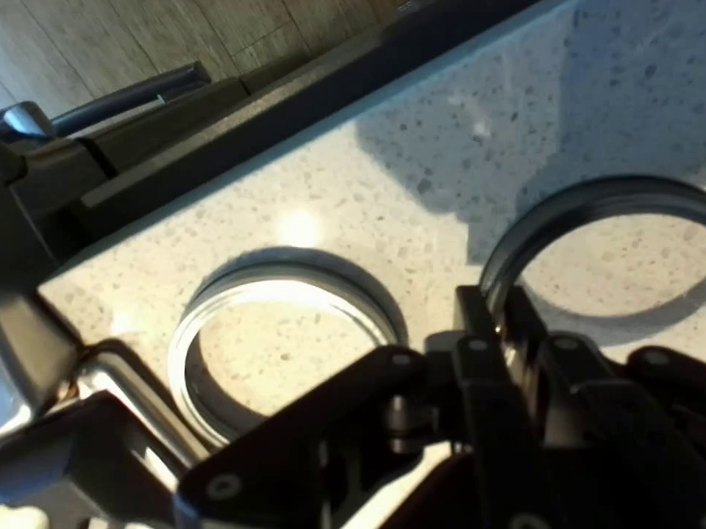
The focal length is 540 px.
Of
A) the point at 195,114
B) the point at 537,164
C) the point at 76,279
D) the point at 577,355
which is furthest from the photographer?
the point at 195,114

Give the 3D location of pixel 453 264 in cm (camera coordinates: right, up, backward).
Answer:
(3.7, 0.0, -19.4)

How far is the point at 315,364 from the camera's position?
21.6cm

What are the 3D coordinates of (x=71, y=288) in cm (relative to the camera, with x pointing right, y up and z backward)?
(-10.3, -0.9, -20.6)

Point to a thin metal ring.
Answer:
(637, 193)

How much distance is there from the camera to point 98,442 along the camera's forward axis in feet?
0.664

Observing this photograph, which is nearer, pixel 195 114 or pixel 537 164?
pixel 537 164

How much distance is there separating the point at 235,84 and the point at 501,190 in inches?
16.93

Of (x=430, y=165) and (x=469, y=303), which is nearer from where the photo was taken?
(x=469, y=303)

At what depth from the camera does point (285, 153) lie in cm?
18.1

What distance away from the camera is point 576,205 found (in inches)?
6.48

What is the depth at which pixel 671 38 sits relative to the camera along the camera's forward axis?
0.515 ft

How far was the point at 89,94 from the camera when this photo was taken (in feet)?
3.588

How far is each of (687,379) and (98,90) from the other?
118.7cm

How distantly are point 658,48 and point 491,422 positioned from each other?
13.4 cm

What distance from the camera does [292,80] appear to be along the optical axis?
214mm

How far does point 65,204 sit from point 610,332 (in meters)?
0.236

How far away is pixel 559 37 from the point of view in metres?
0.159
